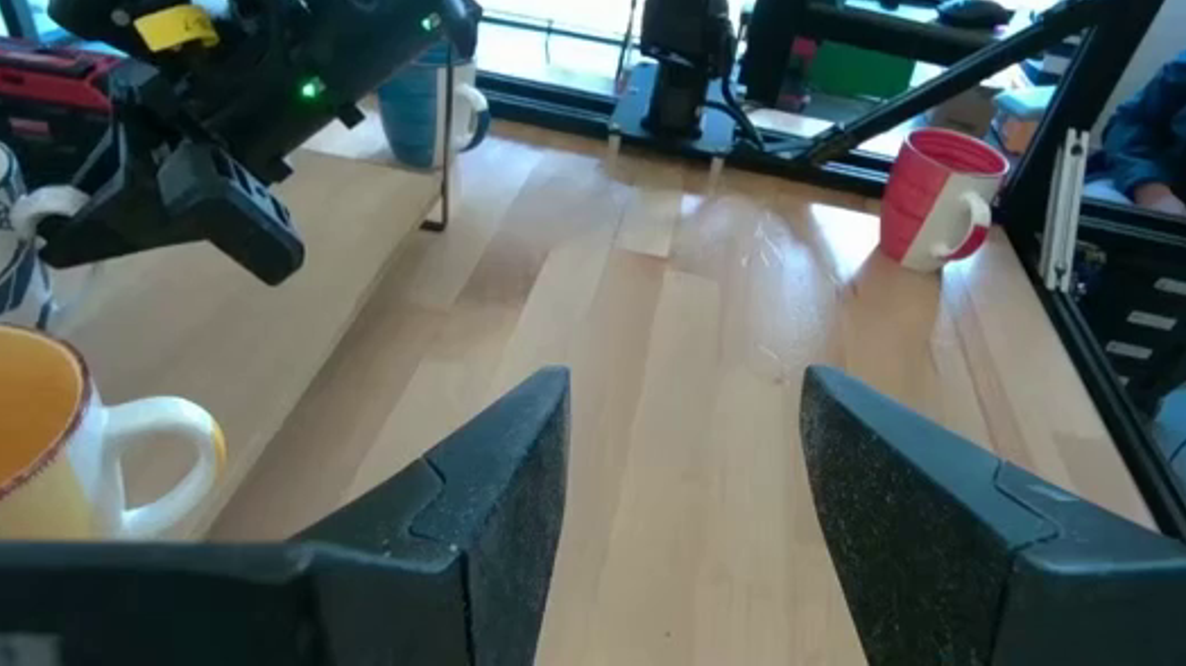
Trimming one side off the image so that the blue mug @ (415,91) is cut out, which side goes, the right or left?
left
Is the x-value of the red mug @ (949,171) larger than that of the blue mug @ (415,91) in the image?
yes
